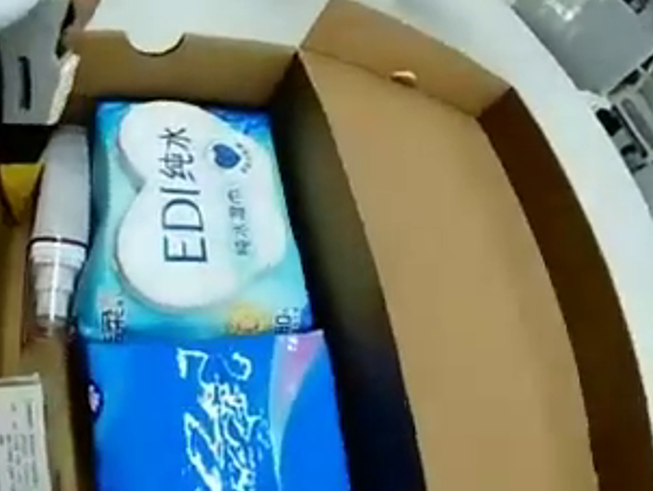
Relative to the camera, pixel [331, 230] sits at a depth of 8.0 inches.
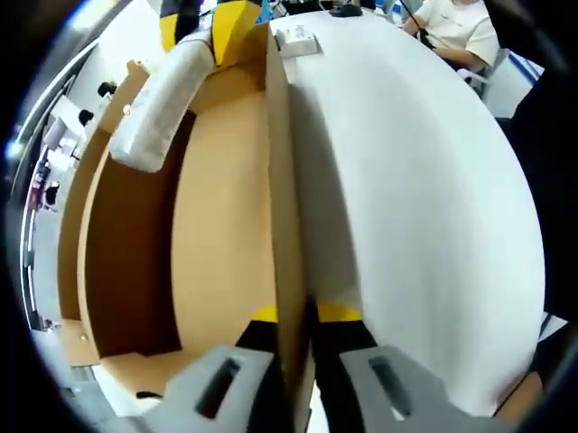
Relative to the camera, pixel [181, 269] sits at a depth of 5.9 inches.
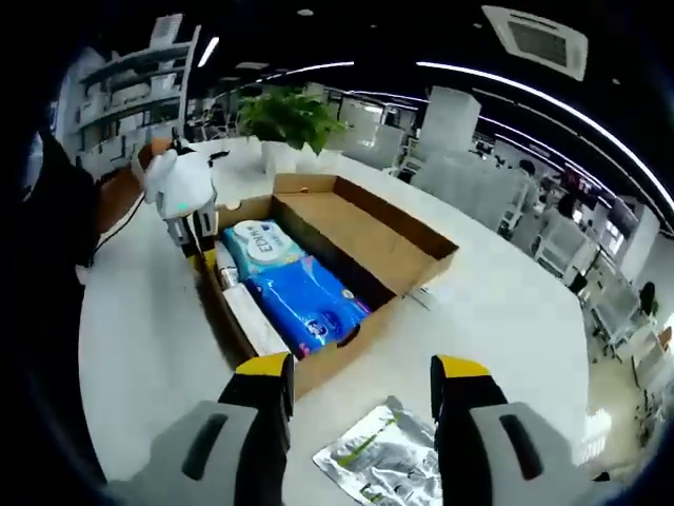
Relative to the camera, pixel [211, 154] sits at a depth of 37.2 inches.
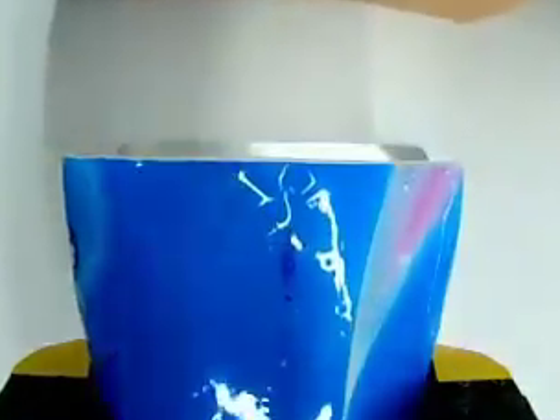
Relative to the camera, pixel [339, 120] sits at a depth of 5.7 inches.
